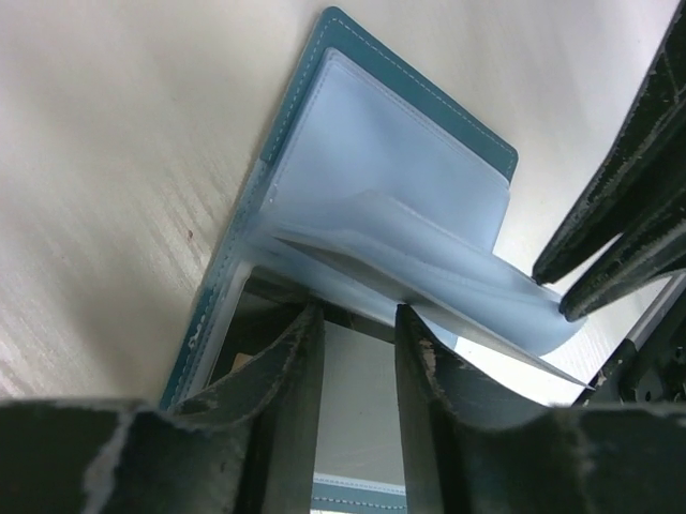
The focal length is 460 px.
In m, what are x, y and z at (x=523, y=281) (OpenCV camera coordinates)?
(0.053, 0.007, 0.132)

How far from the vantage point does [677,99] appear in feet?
0.335

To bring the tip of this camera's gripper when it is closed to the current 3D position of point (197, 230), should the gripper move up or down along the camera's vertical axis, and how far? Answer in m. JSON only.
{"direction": "up", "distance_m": 0.027}

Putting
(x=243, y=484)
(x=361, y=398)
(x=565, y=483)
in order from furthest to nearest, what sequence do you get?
(x=361, y=398)
(x=243, y=484)
(x=565, y=483)

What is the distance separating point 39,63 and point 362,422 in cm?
14.5

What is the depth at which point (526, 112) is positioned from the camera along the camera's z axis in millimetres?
211

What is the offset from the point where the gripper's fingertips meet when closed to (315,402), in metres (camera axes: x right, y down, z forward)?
(-0.012, 0.019, -0.029)

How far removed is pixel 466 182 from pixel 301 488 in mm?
131

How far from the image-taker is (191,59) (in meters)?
0.139

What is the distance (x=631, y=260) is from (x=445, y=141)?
88mm

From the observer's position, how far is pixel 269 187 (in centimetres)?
14.4

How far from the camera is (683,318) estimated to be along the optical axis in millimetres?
271

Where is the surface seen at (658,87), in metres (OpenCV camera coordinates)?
(0.074, -0.040, 0.105)

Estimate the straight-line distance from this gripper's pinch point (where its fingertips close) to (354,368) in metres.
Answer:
0.022

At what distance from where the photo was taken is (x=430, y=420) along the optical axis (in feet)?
0.241

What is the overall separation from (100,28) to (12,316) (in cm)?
7.9

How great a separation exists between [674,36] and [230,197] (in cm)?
12.3

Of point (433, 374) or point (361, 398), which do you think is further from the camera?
point (361, 398)

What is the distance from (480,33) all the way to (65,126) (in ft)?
0.533

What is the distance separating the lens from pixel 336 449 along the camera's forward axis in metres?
0.162

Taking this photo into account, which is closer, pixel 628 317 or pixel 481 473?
pixel 481 473

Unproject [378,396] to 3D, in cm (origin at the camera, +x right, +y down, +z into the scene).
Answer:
(1.3, 5.0, 16.6)

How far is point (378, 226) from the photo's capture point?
140 millimetres

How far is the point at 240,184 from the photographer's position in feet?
0.483

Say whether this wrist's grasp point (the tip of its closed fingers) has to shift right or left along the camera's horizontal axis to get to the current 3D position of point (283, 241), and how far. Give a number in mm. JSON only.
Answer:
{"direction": "left", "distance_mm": 23}

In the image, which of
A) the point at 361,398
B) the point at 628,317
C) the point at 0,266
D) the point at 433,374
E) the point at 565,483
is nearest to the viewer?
the point at 565,483
